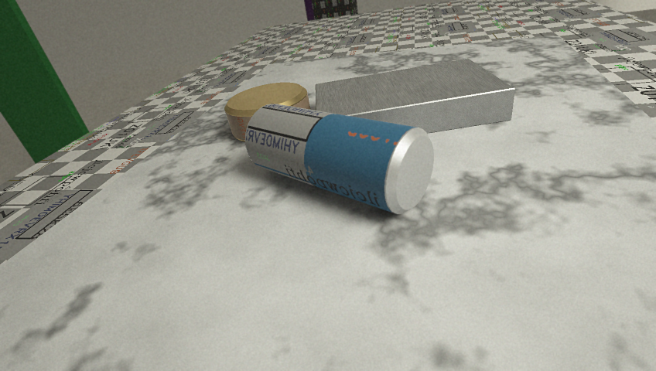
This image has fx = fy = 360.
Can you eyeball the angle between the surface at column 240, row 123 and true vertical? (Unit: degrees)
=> 0 degrees
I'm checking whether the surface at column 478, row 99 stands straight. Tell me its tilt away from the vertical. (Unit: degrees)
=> 1 degree
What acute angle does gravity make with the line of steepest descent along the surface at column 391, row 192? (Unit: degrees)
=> 1 degree
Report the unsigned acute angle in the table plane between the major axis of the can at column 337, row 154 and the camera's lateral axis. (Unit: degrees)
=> 40 degrees
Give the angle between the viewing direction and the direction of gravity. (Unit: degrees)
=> 58 degrees
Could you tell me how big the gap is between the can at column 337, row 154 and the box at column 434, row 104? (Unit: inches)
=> 0.4 inches
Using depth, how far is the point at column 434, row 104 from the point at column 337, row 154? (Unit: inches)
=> 4.9 inches
